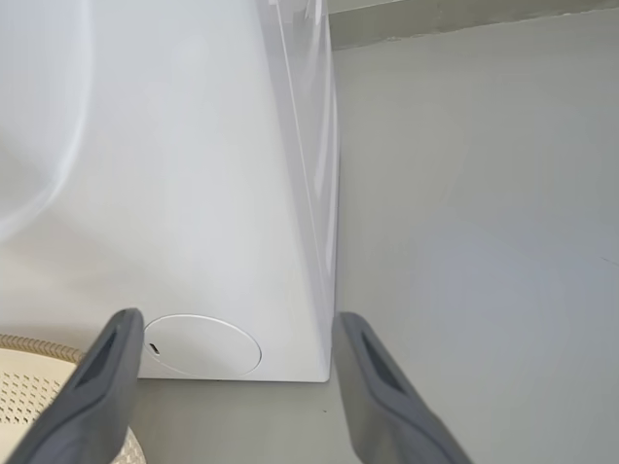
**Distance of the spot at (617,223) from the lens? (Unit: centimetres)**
approximately 53.7 cm

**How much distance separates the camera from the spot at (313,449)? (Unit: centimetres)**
approximately 39.5 cm

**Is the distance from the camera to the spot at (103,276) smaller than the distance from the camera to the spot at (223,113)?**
no

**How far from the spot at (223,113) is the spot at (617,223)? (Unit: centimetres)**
approximately 46.2 cm

